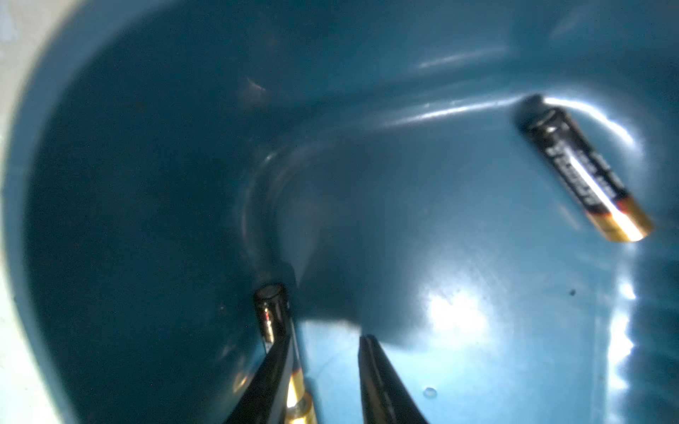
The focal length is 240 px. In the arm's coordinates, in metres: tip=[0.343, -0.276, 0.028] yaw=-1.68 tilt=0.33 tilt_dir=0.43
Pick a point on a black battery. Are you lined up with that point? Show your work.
Black battery: at (271, 312)
Going straight down, the gripper lands at: (334, 334)
Offset right in the image ≈ -0.022 m
Offset up in the image ≈ 0.017 m
Image right, in the arm's axes = (cos(yaw), sin(yaw)) = (cos(-1.68), sin(-1.68)) = (-0.109, -0.994)
Image up, in the arm's axes = (-sin(yaw), cos(yaw)) = (0.994, -0.109)
Move = offset right * image right + offset up * image up = -0.022 * (-0.109, -0.994) + 0.017 * (0.994, -0.109) = (0.019, 0.020) m
Goal = tip + move = (0.343, -0.276) + (0.019, 0.020) = (0.362, -0.256) m
Length of the move = sqrt(0.019^2 + 0.020^2) = 0.028 m
Lined up (within 0.02 m)? 0.028 >= 0.02, so no
